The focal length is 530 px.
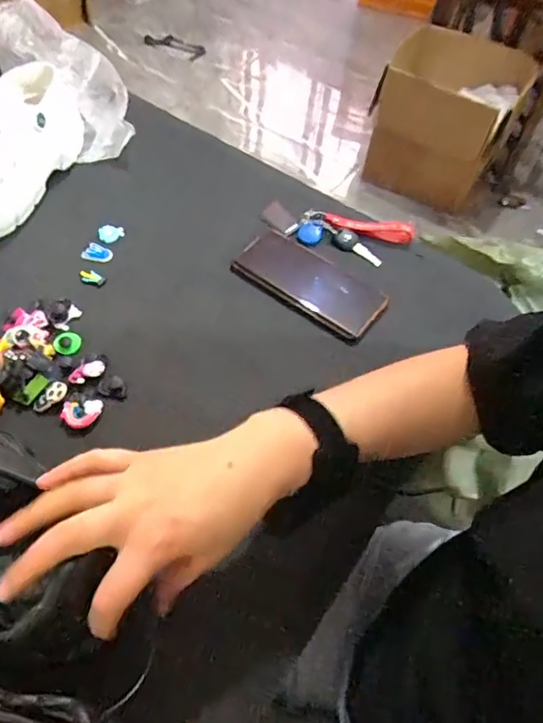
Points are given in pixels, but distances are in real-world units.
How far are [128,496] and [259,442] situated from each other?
8.4cm

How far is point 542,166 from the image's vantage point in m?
2.157

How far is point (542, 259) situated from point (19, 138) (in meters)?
0.743

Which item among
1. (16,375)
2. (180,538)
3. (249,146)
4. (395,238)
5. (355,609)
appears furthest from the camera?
(249,146)

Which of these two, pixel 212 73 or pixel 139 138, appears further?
pixel 212 73

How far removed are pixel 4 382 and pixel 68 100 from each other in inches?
14.99

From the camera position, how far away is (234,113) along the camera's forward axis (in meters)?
2.147

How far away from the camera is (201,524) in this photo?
0.993 ft

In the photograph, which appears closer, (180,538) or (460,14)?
(180,538)

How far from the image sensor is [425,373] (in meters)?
0.400

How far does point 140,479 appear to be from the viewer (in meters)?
0.316

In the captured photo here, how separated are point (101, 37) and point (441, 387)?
2.694 metres

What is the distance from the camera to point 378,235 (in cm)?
60.7

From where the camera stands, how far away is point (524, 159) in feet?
6.796

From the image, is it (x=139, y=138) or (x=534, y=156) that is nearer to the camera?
(x=139, y=138)

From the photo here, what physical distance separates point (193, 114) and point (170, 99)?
0.125 m

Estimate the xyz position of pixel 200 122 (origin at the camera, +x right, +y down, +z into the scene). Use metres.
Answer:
(-0.304, -1.031, 2.257)

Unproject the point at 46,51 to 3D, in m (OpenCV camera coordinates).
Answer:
(-0.300, -0.414, 0.697)

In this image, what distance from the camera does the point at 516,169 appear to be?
6.969 feet

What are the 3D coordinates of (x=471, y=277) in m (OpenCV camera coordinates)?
(0.228, -0.095, 0.599)

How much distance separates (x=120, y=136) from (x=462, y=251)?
0.544 meters

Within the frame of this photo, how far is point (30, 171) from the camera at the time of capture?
1.883 feet

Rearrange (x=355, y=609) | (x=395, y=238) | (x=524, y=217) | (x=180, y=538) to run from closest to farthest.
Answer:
(x=180, y=538) < (x=355, y=609) < (x=395, y=238) < (x=524, y=217)
